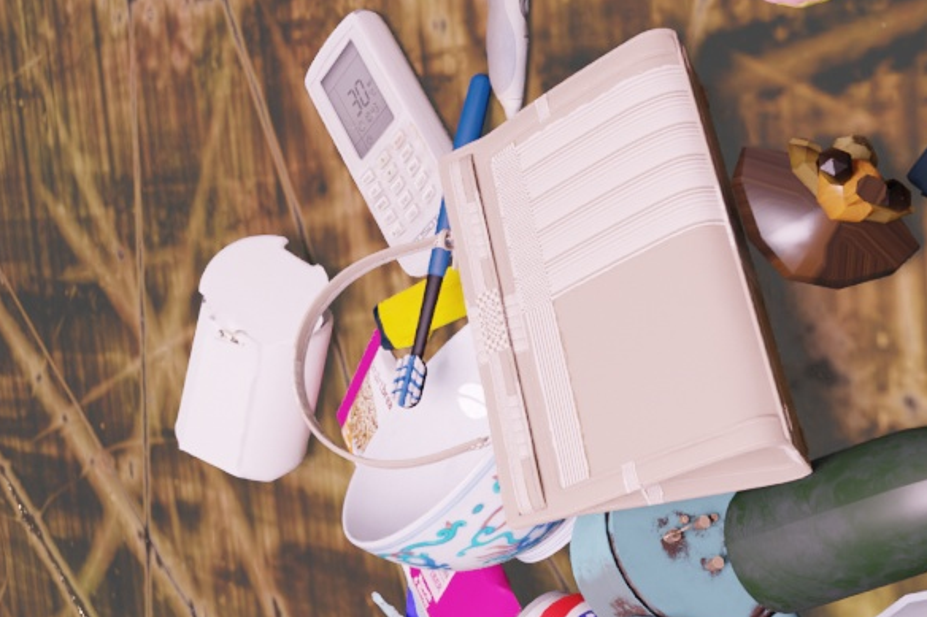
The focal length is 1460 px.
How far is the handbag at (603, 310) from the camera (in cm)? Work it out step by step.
Endpoints: (596, 58), (724, 494)
True size ≈ 18.4 cm
Apparent size = √((724 - 596)² + (494 - 58)²) = 454 px
Depth = focal length · true size / apparent size = 1460 · 18.4 / 454 = 59.2 cm
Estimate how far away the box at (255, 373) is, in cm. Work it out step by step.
Endpoints: (276, 236), (236, 477)
True size ≈ 13.8 cm
Apparent size = √((276 - 236)² + (477 - 236)²) = 244 px
Depth = focal length · true size / apparent size = 1460 · 13.8 / 244 = 82.6 cm
